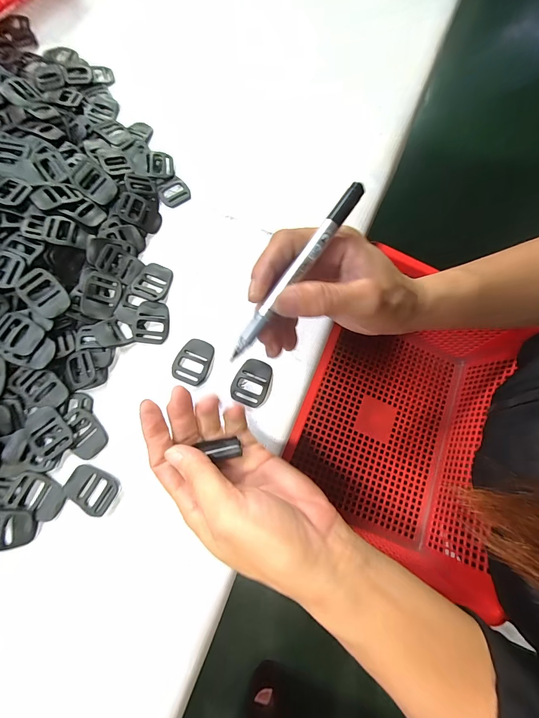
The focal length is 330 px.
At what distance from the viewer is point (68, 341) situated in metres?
0.275

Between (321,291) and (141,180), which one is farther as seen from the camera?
(141,180)

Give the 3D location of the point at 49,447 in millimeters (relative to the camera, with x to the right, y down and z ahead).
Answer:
(-166, 67, 250)

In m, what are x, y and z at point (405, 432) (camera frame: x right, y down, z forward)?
(0.171, 0.093, 0.415)

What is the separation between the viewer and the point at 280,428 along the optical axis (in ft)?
0.874

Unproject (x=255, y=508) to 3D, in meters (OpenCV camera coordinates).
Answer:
(-0.007, 0.076, 0.167)

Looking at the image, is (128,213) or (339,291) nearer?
(339,291)

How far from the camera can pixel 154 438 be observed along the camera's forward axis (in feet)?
0.675

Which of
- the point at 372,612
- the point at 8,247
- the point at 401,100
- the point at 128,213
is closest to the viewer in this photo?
the point at 372,612

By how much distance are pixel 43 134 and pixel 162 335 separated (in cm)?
23.4

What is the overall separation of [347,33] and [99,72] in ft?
1.856

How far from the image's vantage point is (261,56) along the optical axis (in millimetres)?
683

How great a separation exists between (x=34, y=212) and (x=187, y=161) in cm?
80.2

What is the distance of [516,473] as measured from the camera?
8.13 inches

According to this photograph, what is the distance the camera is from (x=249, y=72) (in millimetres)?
730

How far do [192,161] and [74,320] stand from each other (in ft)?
2.809

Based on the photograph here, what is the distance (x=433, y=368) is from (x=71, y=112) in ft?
1.684

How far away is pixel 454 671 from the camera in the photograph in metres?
0.178

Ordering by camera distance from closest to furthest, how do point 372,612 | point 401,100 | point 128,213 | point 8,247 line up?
point 372,612 < point 8,247 < point 128,213 < point 401,100

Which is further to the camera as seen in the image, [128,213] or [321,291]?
[128,213]

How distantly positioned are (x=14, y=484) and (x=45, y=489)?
0.024m

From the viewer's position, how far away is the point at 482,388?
400 millimetres

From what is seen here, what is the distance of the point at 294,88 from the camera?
0.770m
